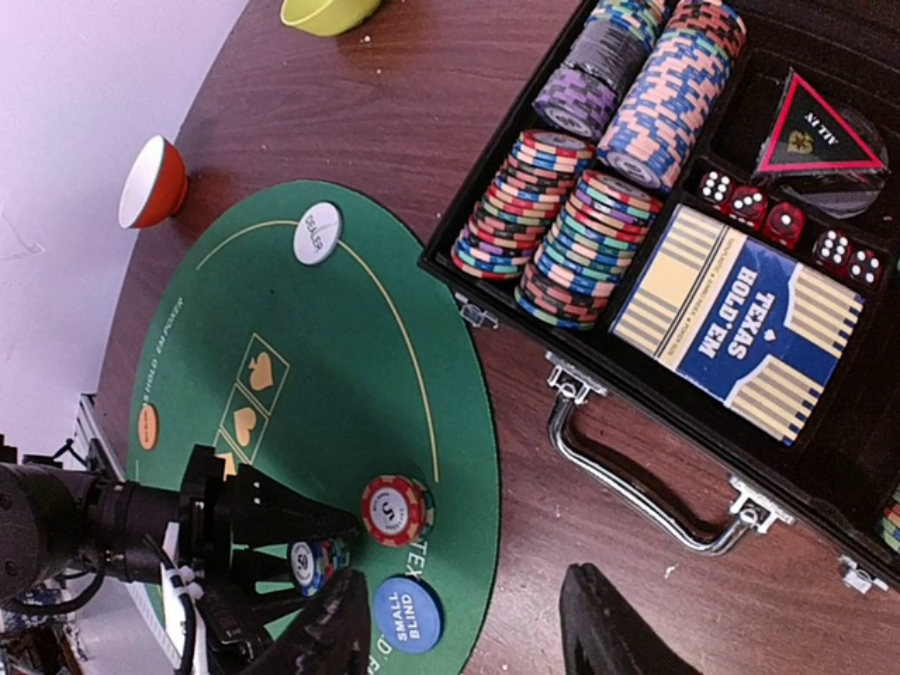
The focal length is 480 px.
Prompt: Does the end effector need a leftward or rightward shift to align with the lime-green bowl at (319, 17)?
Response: Left, no doubt.

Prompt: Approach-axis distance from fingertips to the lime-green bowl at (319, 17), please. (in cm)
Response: I'd say 35.1 cm.

